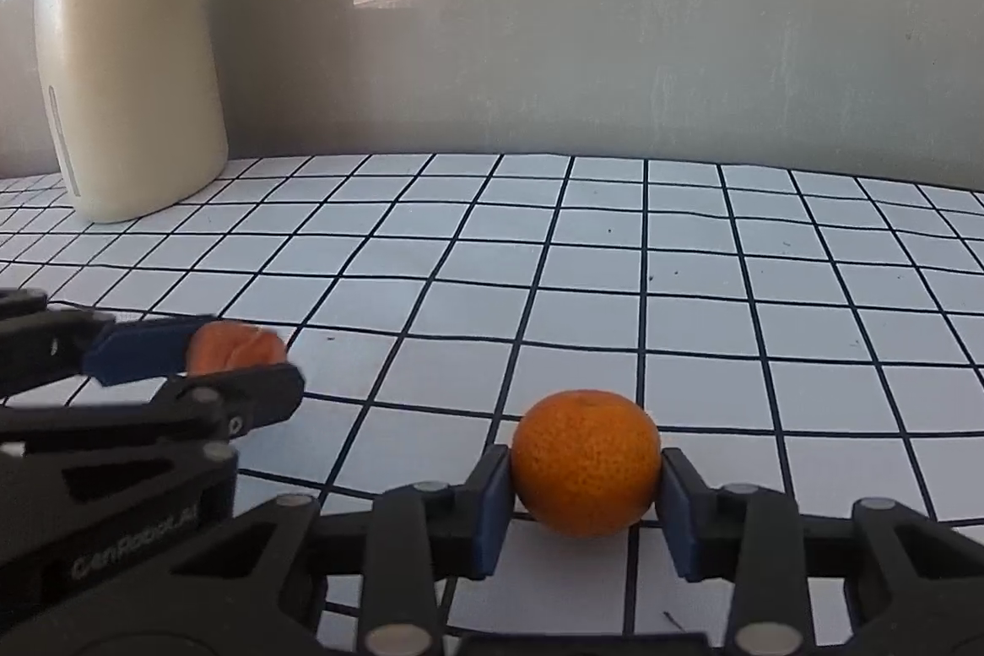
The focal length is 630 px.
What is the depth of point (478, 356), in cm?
23.7
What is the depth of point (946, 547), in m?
0.07
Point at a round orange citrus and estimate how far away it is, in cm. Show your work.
Position in the image: (584, 449)
Edges: (511, 463), (659, 463)
Size in the image = 659 - 511 = 148 px
True size: about 3.0 cm
Distance = focal length * true size / size in the image = 630 * 3.0 / 148 = 12.8 cm
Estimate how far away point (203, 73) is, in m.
0.33
